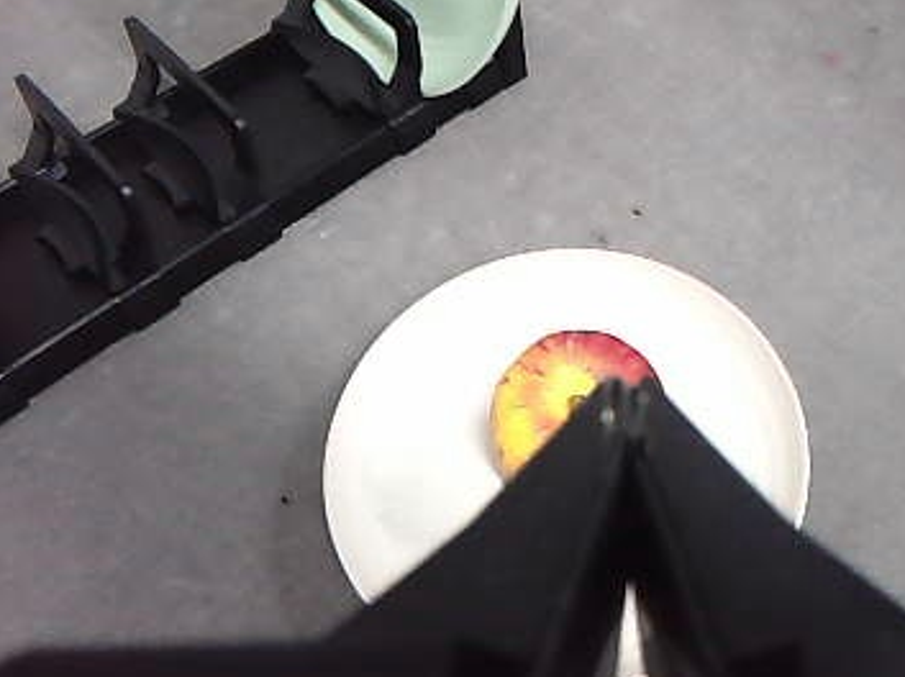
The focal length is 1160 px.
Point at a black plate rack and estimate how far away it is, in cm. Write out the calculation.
Position in the image: (114, 219)
Edges: (17, 77), (171, 307)
Size in pixels = sqrt((171 - 17)^2 + (307 - 77)^2) = 277 px
True size ≈ 13.2 cm
Depth = focal length * true size / size in pixels = 1160 * 13.2 / 277 = 55.3 cm
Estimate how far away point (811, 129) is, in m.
0.640
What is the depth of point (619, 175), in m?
0.620
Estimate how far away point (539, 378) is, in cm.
52.9
